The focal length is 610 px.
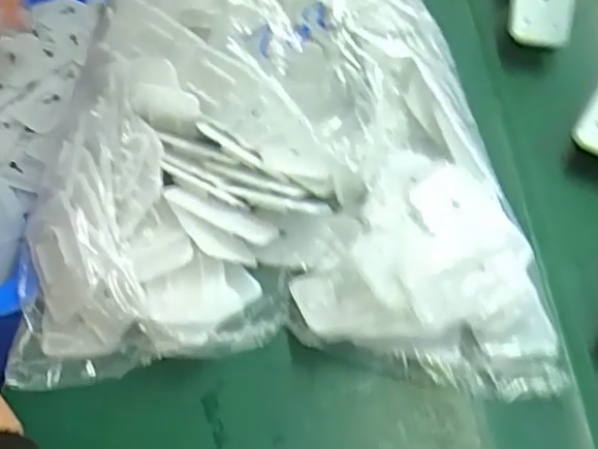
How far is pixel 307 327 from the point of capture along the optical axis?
13.32 inches

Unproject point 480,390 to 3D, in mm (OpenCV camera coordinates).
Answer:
(89, 83, 334)

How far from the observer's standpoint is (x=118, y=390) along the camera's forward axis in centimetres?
31.6

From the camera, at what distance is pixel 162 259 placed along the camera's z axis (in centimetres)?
33.3

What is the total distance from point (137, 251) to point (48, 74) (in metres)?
0.334

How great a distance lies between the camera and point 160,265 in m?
0.331

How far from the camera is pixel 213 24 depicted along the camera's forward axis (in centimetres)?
41.6

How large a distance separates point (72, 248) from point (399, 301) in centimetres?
17.6

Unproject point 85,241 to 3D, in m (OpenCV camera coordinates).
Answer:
(-0.116, 0.009, 0.321)

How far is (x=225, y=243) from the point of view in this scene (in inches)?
13.95

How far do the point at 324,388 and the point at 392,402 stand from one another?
34mm

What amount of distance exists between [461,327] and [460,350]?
0.038ft

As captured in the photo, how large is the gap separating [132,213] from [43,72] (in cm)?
31.7

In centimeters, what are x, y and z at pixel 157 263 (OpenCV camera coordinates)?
(-7.8, 2.2, 33.2)

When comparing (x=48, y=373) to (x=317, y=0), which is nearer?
(x=48, y=373)

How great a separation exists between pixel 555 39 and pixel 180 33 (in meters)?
0.284

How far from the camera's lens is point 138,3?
1.332 feet

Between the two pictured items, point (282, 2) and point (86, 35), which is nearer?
point (282, 2)

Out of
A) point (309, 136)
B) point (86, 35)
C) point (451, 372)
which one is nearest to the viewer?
point (451, 372)

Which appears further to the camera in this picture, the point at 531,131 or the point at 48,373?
the point at 531,131

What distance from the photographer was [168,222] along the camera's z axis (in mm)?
356

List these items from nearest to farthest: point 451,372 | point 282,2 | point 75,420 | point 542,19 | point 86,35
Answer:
point 75,420 < point 451,372 < point 282,2 < point 542,19 < point 86,35

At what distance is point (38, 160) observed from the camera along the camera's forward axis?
1.788 ft
